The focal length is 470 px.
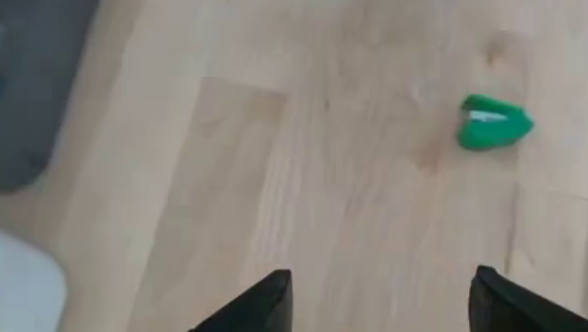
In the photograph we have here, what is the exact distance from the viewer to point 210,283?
0.787 feet

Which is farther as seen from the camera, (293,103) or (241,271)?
(293,103)

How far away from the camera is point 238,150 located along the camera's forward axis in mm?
263

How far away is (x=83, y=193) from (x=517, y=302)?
0.228m

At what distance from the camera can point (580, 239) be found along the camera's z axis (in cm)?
25.2

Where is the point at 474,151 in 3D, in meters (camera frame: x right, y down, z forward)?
(0.105, -0.008, 0.267)

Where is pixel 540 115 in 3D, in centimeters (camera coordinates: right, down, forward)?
(15.0, -3.1, 27.6)

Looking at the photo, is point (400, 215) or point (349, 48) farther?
point (349, 48)

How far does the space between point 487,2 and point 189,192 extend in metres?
0.220

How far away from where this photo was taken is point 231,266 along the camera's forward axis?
243 millimetres

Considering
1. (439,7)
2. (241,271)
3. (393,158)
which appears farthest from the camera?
(439,7)

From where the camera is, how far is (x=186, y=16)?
0.287 metres

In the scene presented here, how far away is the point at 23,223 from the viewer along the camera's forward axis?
0.247 metres

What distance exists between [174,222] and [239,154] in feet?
0.164

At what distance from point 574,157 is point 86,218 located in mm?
277

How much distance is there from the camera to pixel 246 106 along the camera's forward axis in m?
0.271

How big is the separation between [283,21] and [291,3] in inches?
0.53

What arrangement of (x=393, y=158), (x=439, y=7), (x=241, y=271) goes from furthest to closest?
(x=439, y=7)
(x=393, y=158)
(x=241, y=271)

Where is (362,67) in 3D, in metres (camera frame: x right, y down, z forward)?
(0.041, -0.058, 0.282)

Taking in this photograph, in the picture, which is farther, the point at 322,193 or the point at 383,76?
the point at 383,76

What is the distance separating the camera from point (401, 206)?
0.256m

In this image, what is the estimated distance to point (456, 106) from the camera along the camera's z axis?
0.275 meters

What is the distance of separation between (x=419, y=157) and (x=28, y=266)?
197 millimetres
